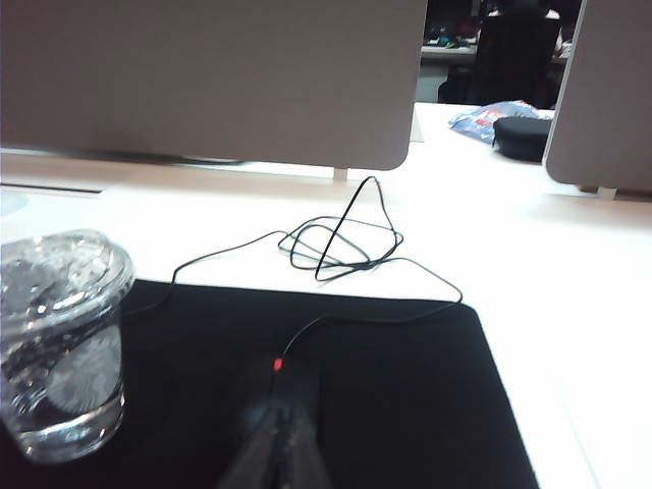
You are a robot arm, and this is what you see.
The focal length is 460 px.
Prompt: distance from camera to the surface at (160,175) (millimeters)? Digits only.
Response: 719

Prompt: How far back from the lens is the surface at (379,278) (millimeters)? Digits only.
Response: 472

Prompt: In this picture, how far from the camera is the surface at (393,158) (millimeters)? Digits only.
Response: 706

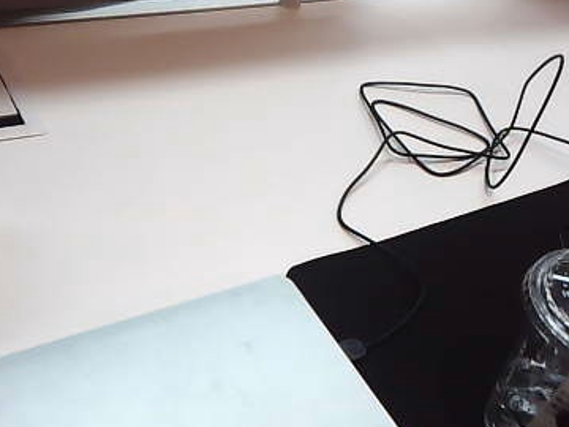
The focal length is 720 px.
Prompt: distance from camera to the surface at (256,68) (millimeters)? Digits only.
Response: 692

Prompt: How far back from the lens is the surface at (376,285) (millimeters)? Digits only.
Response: 497

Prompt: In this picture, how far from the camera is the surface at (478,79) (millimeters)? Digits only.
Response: 754

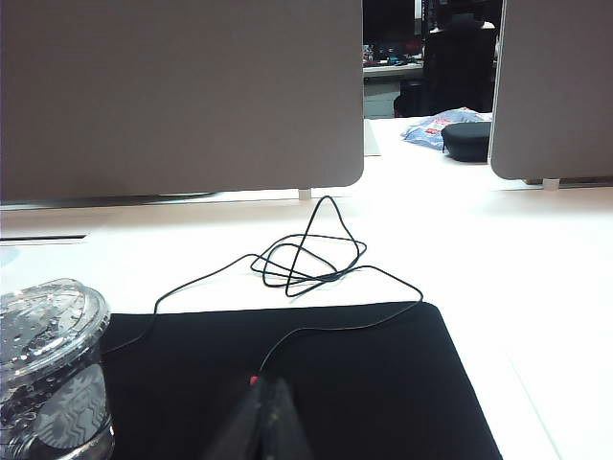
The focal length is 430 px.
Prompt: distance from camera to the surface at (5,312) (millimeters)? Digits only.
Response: 256

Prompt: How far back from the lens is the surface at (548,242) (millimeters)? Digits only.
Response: 547

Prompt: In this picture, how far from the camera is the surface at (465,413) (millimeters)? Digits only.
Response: 308

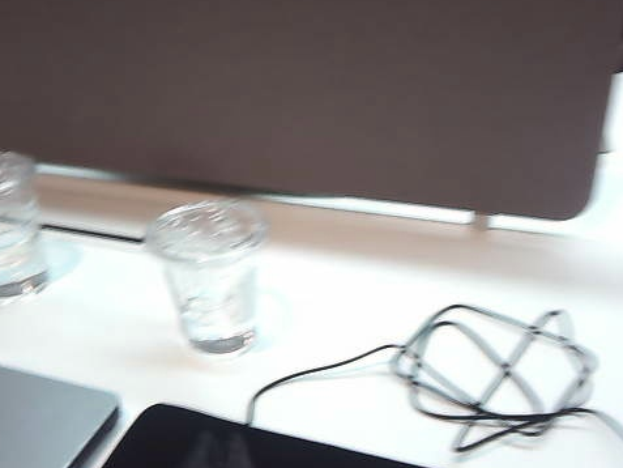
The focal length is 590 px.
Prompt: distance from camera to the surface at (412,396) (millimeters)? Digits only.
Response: 439

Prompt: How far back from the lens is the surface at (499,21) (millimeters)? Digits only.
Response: 544

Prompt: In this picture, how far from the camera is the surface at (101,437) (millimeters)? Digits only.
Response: 393

